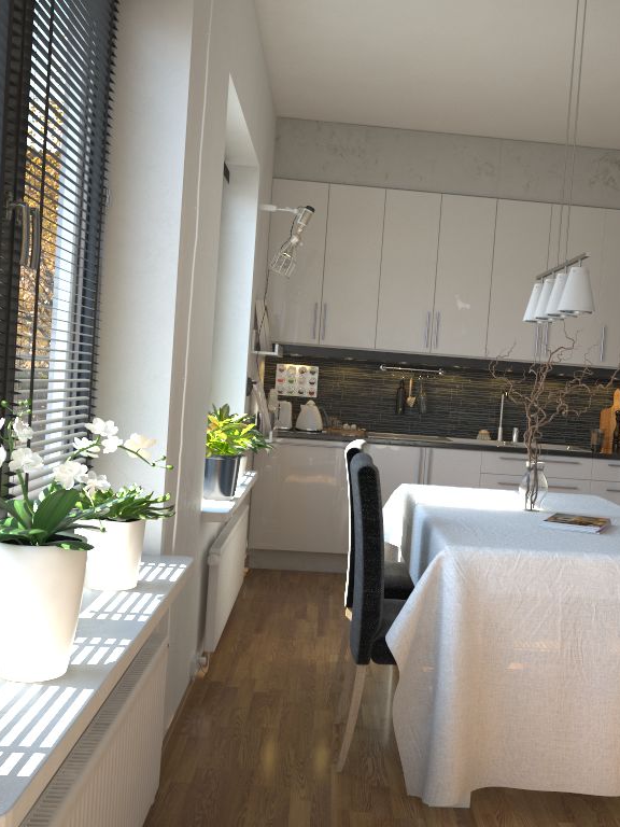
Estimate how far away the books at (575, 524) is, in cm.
330.7
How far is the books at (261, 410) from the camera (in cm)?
539.4
